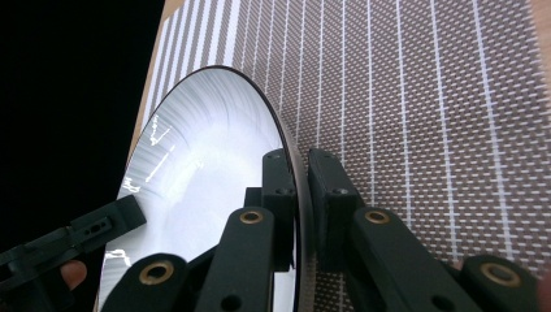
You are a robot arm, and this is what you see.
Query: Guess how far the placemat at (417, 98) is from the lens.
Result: It's 102 mm away.
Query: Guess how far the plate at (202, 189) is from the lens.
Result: It's 170 mm away.
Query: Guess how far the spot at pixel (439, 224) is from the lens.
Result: It's 88 mm away.
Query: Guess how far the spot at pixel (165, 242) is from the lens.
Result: It's 186 mm away.
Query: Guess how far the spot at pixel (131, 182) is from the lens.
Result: It's 199 mm away.
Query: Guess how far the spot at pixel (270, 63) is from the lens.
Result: It's 168 mm away.
